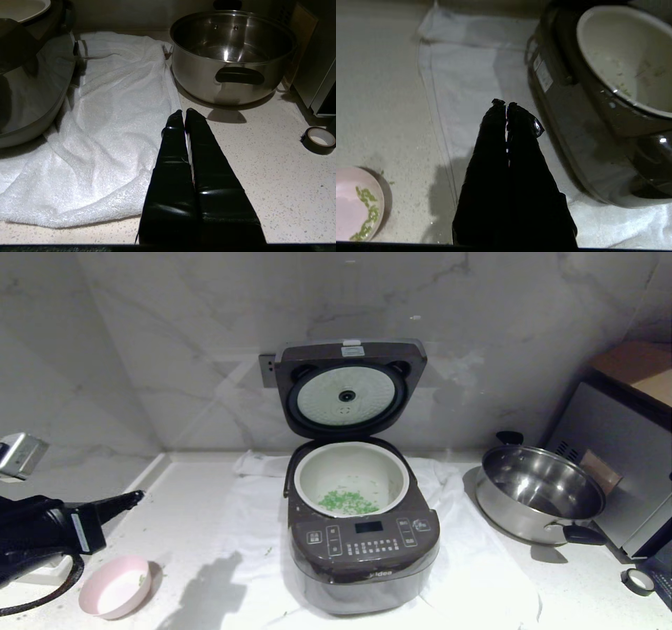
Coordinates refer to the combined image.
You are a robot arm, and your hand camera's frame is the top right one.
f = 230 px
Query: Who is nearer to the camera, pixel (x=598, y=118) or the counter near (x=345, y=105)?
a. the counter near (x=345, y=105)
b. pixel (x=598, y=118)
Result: b
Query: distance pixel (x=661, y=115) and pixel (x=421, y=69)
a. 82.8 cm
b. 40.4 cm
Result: b
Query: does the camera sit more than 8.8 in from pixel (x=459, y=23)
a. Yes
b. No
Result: a
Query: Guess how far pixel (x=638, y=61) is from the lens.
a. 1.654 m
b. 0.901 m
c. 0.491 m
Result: c
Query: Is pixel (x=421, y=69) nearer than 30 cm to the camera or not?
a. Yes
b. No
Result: b
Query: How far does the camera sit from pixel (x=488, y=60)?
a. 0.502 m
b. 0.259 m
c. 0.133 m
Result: a
